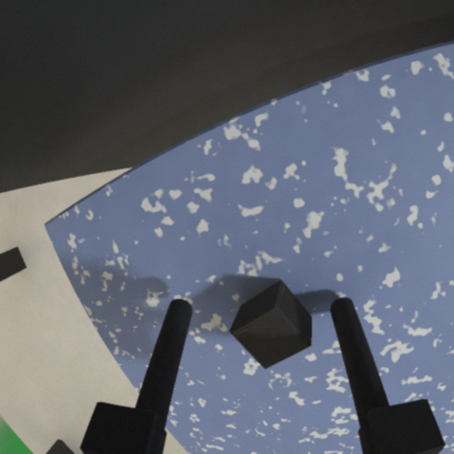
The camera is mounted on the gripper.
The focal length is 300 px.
* **left or right from the gripper to pixel (200,149):** left
* **left or right from the gripper to pixel (360,23):** right
* **end effector advance needed to reach pixel (360,23):** 2.5 inches
* **gripper advance to level with pixel (200,149):** 1.1 inches
* **Wrist image vertical direction from the tool axis for pixel (200,149):** up
* **gripper tip distance to the block at (272,325):** 0.7 inches
